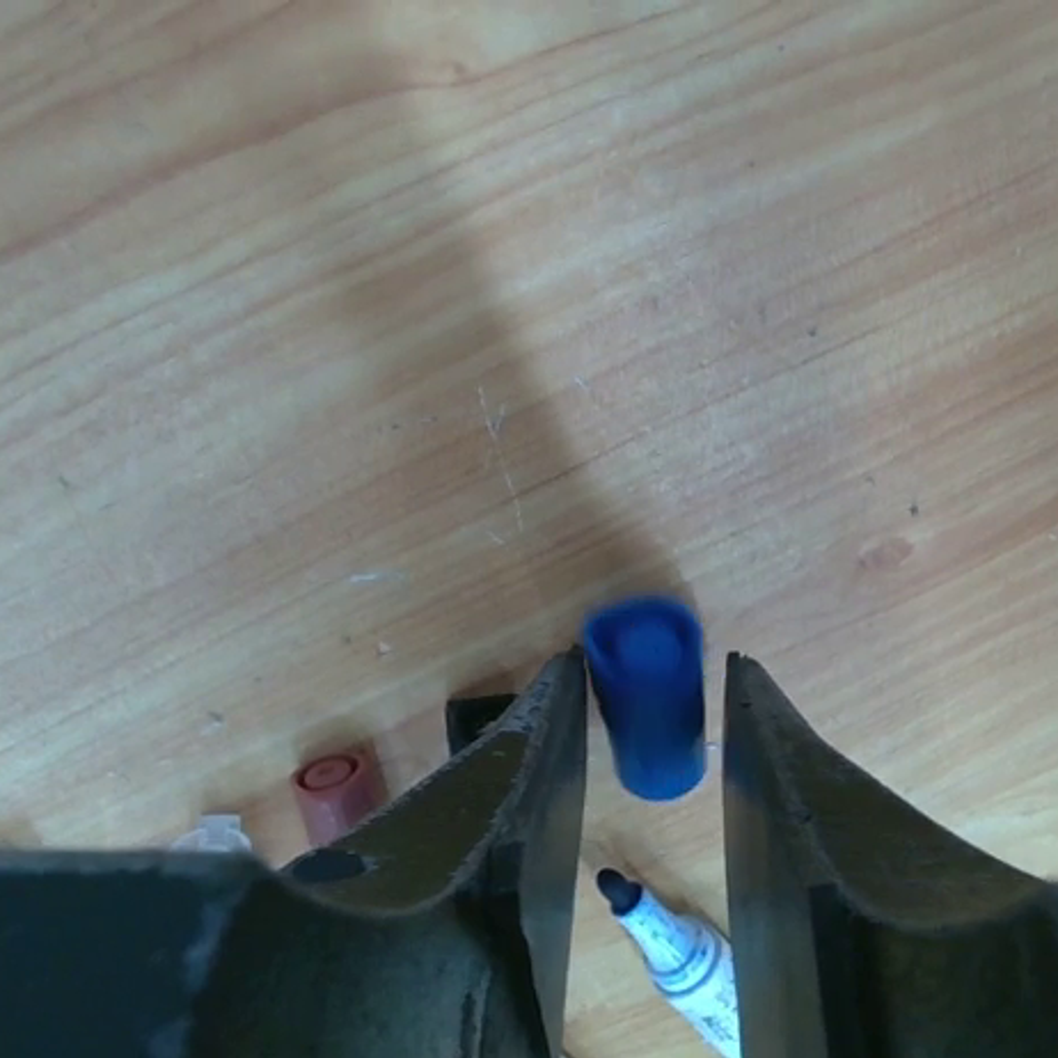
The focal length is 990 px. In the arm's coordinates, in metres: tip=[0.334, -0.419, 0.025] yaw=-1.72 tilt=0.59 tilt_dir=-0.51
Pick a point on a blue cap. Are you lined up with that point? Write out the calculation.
Blue cap: at (644, 630)
Where the gripper would land: (656, 674)
Error right in the image ≈ -0.004 m
Error up in the image ≈ 0.011 m
Image right, in the arm's axes = (cos(yaw), sin(yaw)) = (cos(-1.72), sin(-1.72)) = (-0.149, -0.989)
Image up, in the arm's axes = (-sin(yaw), cos(yaw)) = (0.989, -0.149)
Move = error right × image right + error up × image up = -0.004 × (-0.149, -0.989) + 0.011 × (0.989, -0.149) = (0.011, 0.002) m
Target = tip + move = (0.334, -0.419) + (0.011, 0.002) = (0.345, -0.417) m
Distance to move = √(0.011² + 0.002²) = 0.011 m
Lined up (within 0.02 m)? 0.011 < 0.02, so yes
